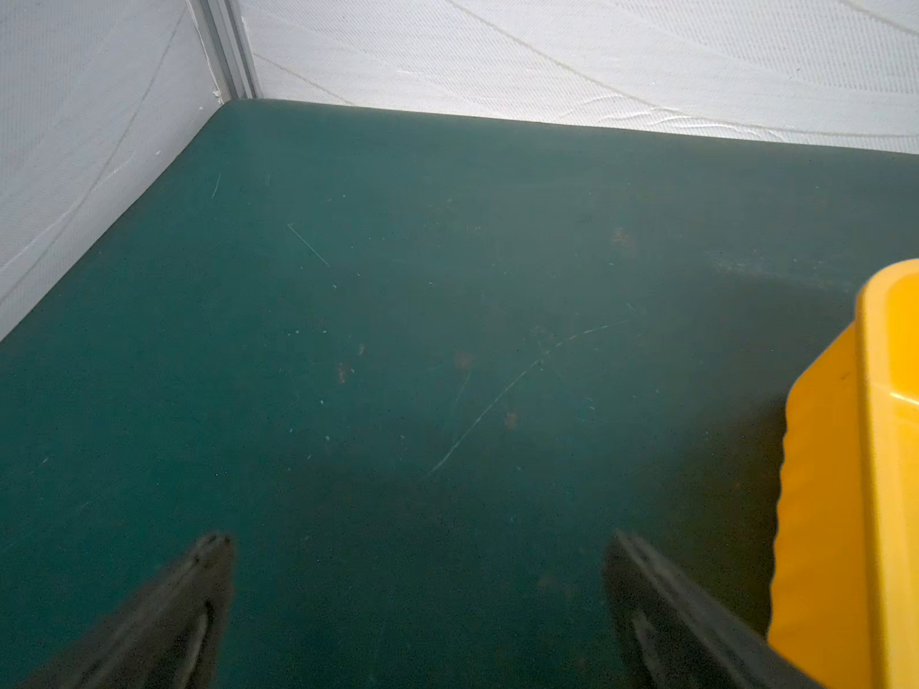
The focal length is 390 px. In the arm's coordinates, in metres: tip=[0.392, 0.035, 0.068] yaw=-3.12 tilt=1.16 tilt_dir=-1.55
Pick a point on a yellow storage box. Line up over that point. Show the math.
Yellow storage box: pixel (878, 510)
Spot straight below the gripper: (420, 598)
Offset right in the image ≈ 0.112 m
Offset up in the image ≈ 0.008 m
Image right, in the arm's axes = (cos(yaw), sin(yaw)) = (cos(-3.12), sin(-3.12)) = (-1.000, -0.022)
Image up, in the arm's axes = (-sin(yaw), cos(yaw)) = (0.022, -1.000)
Move = offset right * image right + offset up * image up = 0.112 * (-1.000, -0.022) + 0.008 * (0.022, -1.000) = (-0.112, -0.010) m
New position = tip + move = (0.392, 0.035) + (-0.112, -0.010) = (0.280, 0.025) m
Distance to move = sqrt((-0.112)^2 + (-0.010)^2) = 0.112 m
Already lined up (within 0.02 m)? 0.112 >= 0.02, so no
